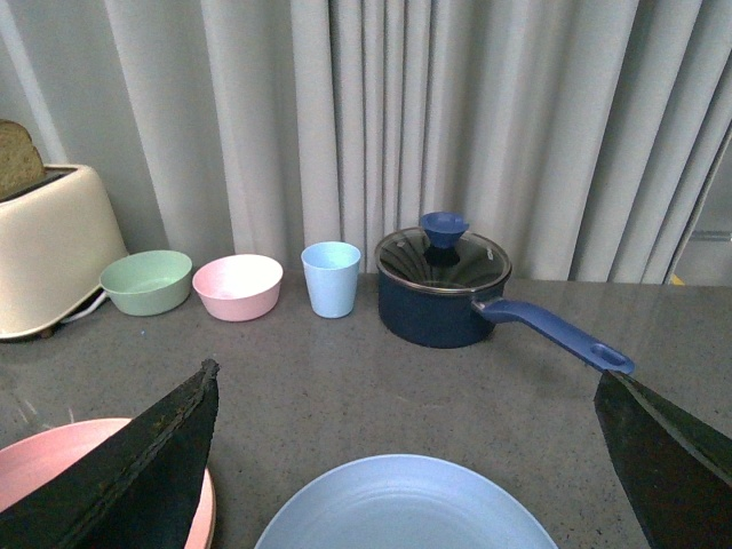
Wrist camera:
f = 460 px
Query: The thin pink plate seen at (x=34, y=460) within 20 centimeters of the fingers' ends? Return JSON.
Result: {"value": false}
